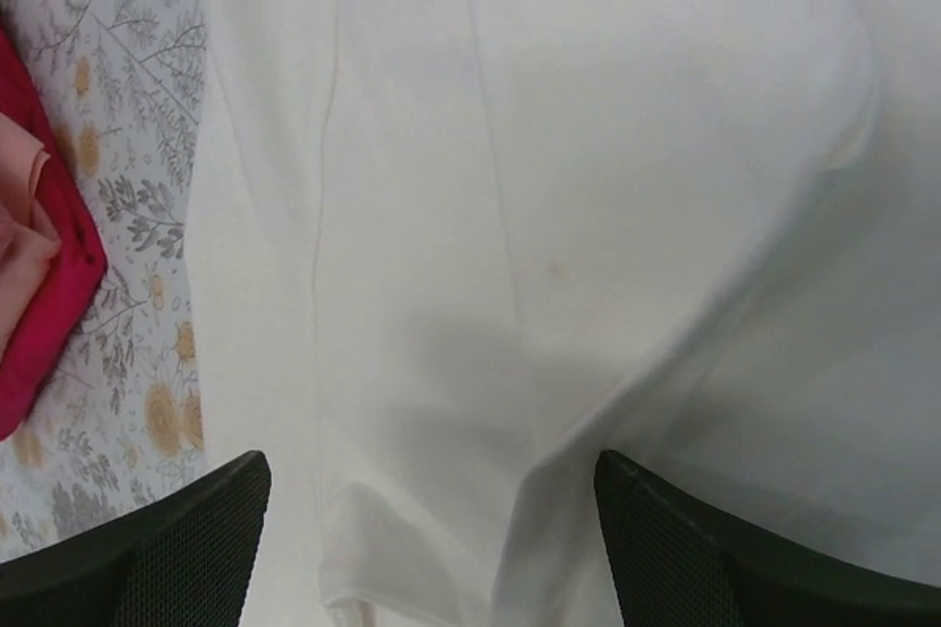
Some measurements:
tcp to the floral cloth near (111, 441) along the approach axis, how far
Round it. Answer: The floral cloth near (111, 441): 14 cm.
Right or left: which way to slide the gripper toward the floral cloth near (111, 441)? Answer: The answer is left.
